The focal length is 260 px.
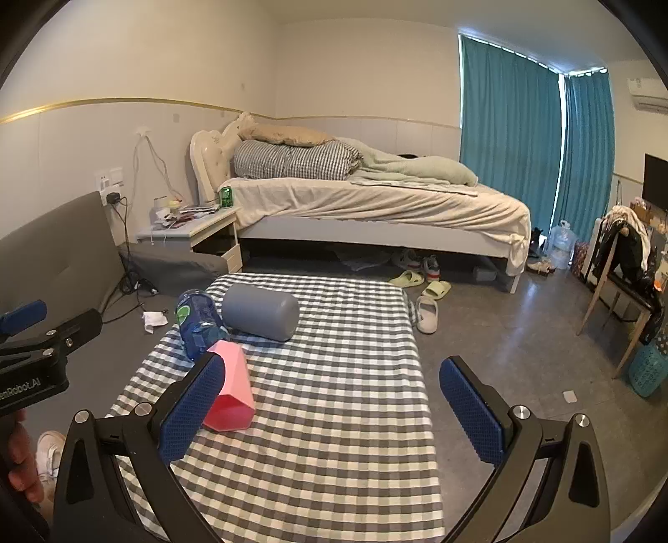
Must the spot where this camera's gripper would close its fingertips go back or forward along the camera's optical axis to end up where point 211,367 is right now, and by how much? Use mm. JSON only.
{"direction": "back", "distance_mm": 35}

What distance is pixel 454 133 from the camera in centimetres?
230.2

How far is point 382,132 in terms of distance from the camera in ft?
7.892

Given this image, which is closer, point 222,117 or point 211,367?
point 211,367

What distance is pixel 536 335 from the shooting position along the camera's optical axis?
42.27 inches

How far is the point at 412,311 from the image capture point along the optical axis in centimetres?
129.0

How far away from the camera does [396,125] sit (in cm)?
235.4

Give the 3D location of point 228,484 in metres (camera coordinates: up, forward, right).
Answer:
(-0.194, 0.172, -0.100)

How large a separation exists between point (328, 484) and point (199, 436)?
14.6cm

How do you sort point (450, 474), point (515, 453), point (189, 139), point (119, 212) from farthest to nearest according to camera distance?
point (189, 139), point (119, 212), point (450, 474), point (515, 453)

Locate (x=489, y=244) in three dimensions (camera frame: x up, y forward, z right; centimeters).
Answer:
(21.1, 132.0, 92.4)

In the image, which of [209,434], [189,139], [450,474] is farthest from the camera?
[189,139]

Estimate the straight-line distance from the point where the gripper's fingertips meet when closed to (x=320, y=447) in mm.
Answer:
161

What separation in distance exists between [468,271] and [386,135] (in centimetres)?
171.2

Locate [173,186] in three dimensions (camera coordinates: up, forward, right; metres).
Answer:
(0.555, 1.236, -0.943)

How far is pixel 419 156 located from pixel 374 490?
290.9cm

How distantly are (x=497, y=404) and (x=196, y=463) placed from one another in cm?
27.0

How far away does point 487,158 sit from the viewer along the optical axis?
2372mm

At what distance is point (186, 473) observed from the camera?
171mm

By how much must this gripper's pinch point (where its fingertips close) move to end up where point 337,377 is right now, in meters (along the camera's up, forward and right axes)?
(-0.085, 0.178, 0.004)

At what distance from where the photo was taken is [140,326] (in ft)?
2.140

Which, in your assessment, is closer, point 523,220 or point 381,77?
point 523,220

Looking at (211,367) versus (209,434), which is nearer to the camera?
(211,367)

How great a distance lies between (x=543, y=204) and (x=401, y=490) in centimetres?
369.7

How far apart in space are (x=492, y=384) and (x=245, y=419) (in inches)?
39.34

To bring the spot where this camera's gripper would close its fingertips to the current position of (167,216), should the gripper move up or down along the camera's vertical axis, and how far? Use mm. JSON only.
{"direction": "up", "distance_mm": 353}

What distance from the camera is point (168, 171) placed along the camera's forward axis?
1162mm
